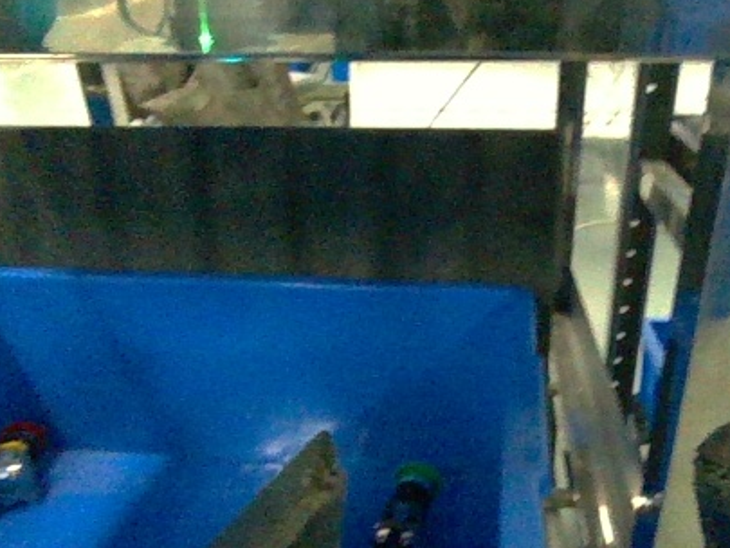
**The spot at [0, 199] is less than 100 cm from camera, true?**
Yes

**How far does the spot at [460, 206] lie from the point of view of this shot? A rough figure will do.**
Roughly 53 cm.

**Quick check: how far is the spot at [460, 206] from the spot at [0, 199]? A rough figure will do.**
approx 37 cm

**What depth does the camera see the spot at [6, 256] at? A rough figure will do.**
The depth is 63 cm.

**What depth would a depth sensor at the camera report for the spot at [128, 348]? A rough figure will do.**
Around 61 cm.

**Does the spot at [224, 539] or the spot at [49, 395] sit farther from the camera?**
The spot at [49, 395].

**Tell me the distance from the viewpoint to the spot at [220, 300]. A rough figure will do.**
58 cm.

